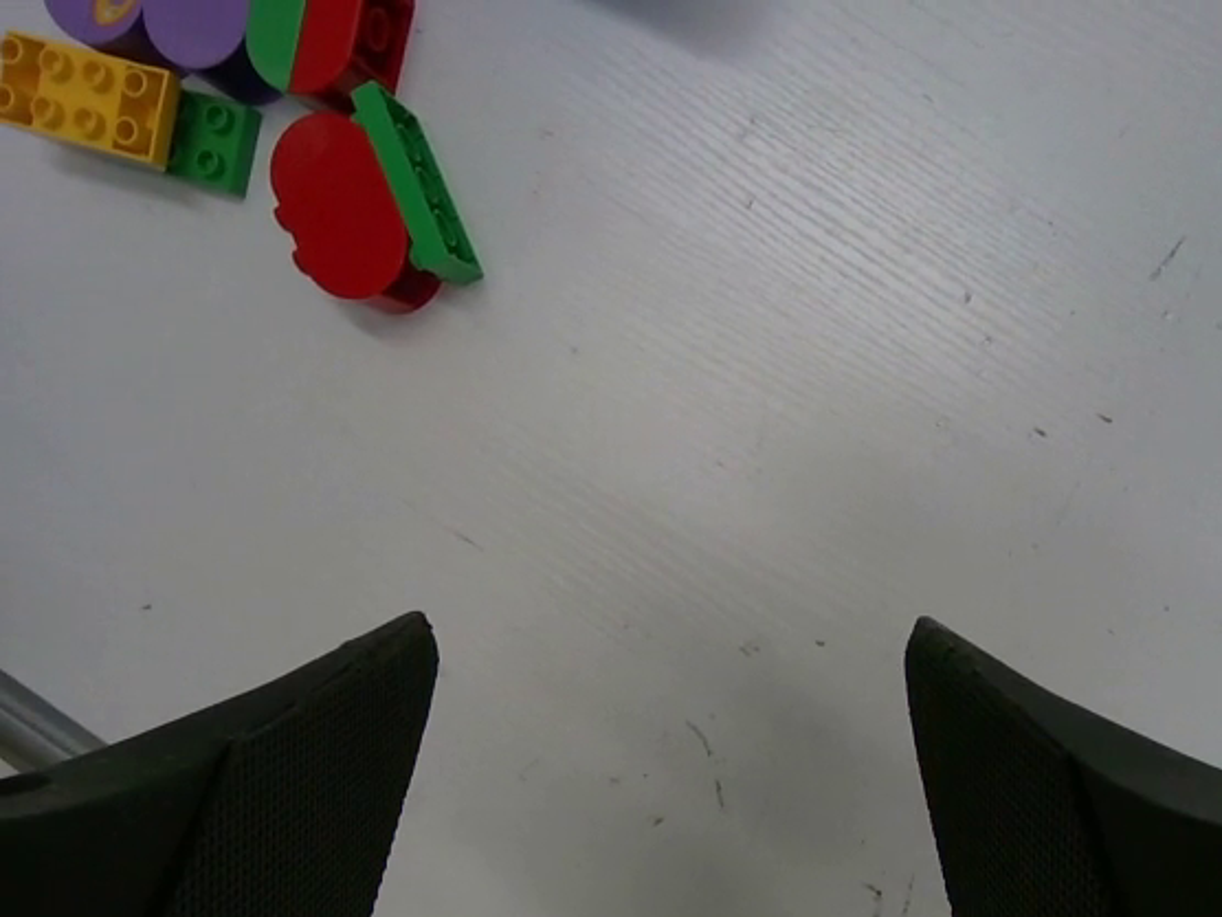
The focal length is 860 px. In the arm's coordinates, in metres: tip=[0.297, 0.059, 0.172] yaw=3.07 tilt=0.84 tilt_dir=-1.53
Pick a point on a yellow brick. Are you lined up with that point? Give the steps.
Yellow brick: pixel (89, 100)
Spot straight below the gripper: (742, 561)
Offset right in the image: about -0.227 m
Offset up in the image: about 0.159 m
Image right, in the arm's axes = (cos(yaw), sin(yaw)) = (cos(3.07), sin(3.07)) = (-0.997, 0.072)
Image up, in the arm's axes = (-sin(yaw), cos(yaw)) = (-0.072, -0.997)
Move = offset right * image right + offset up * image up = -0.227 * (-0.997, 0.072) + 0.159 * (-0.072, -0.997) = (0.215, -0.175) m
Target = tip + move = (0.297, 0.059) + (0.215, -0.175) = (0.512, -0.116) m
Distance to move = sqrt(0.215^2 + (-0.175)^2) = 0.277 m
Lined up (within 0.02 m)? 0.277 >= 0.02, so no
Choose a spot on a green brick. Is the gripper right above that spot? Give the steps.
Green brick: pixel (418, 181)
Spot straight below the gripper: (742, 561)
Offset right in the image: about -0.105 m
Offset up in the image: about 0.126 m
Image right, in the arm's axes = (cos(yaw), sin(yaw)) = (cos(3.07), sin(3.07)) = (-0.997, 0.072)
Image up, in the arm's axes = (-sin(yaw), cos(yaw)) = (-0.072, -0.997)
Move = offset right * image right + offset up * image up = -0.105 * (-0.997, 0.072) + 0.126 * (-0.072, -0.997) = (0.096, -0.133) m
Target = tip + move = (0.297, 0.059) + (0.096, -0.133) = (0.393, -0.074) m
Distance to move = sqrt(0.096^2 + (-0.133)^2) = 0.164 m
Lined up (within 0.02 m)? 0.164 >= 0.02, so no
